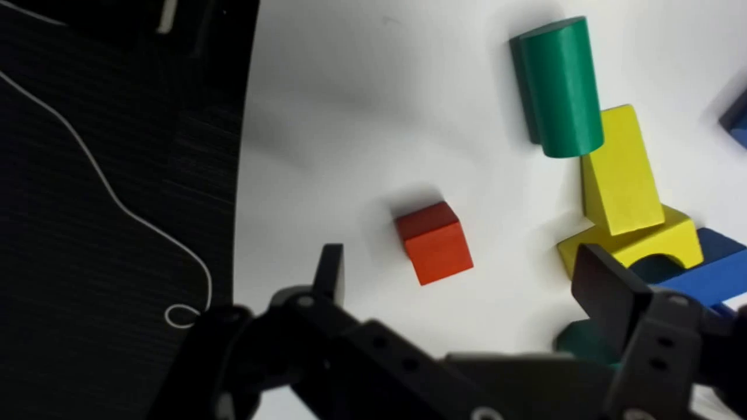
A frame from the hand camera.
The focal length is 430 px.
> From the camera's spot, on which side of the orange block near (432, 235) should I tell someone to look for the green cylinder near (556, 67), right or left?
Right.
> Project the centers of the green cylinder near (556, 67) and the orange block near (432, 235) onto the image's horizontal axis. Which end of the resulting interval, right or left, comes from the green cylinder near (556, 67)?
Right.
